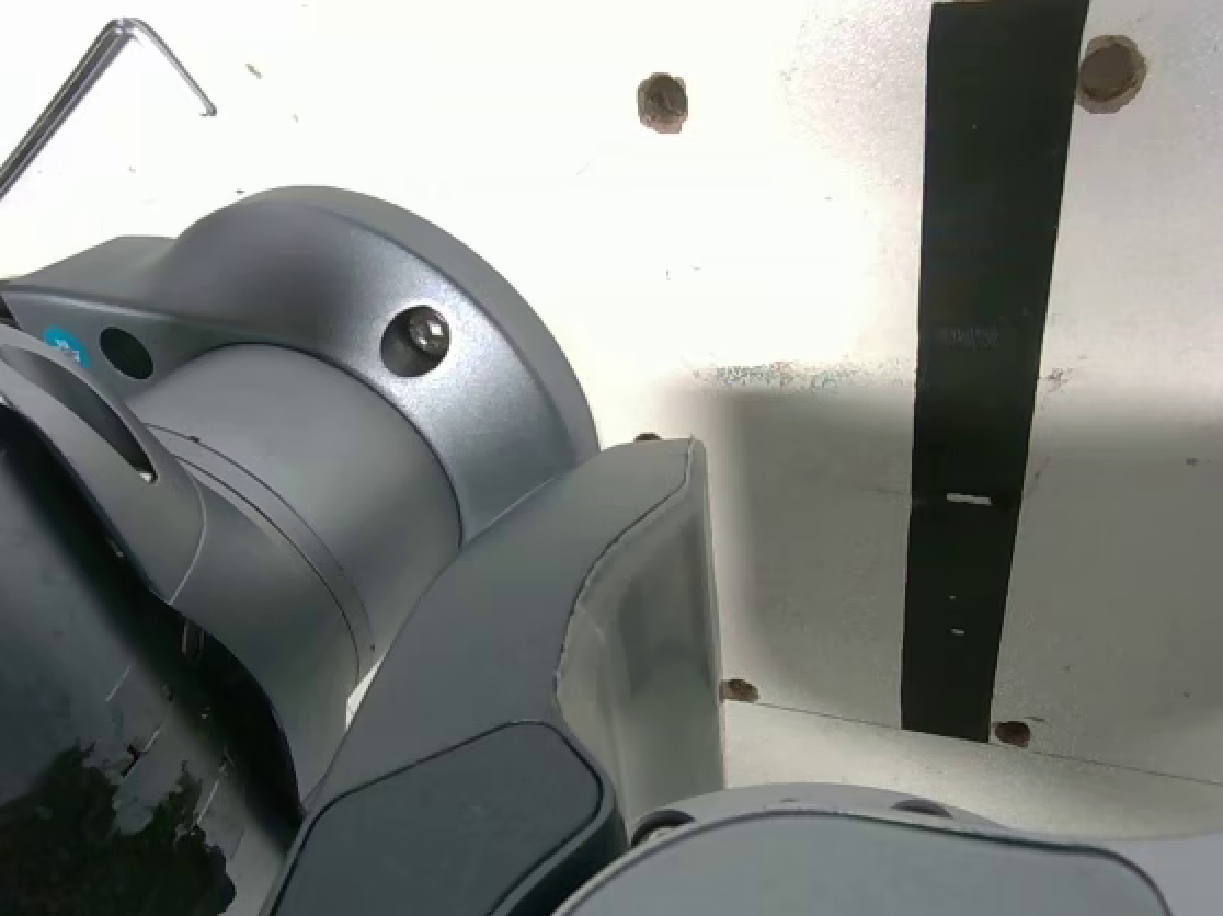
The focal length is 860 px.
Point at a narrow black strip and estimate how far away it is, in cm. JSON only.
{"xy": [1000, 88], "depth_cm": 11.9}
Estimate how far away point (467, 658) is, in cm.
8.2
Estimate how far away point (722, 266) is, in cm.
14.7
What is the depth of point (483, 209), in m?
0.15
